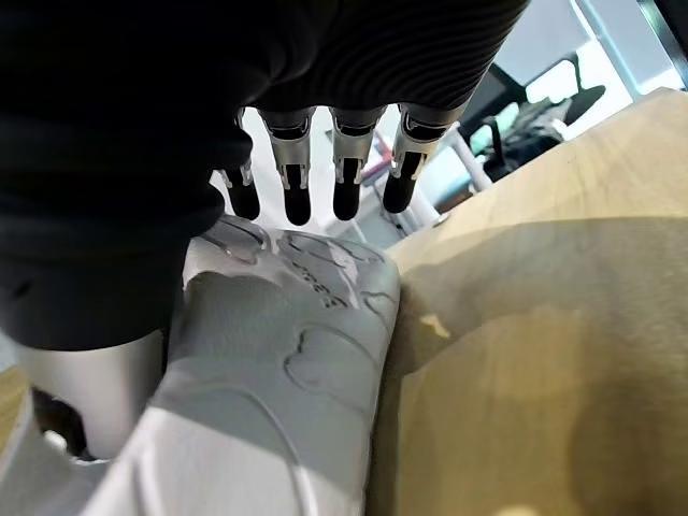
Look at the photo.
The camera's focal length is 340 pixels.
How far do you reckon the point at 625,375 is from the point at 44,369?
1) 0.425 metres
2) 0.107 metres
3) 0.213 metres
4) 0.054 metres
2
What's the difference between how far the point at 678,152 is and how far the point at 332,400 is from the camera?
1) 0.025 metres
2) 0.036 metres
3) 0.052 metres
2
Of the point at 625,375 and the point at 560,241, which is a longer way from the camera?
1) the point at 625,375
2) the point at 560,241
2
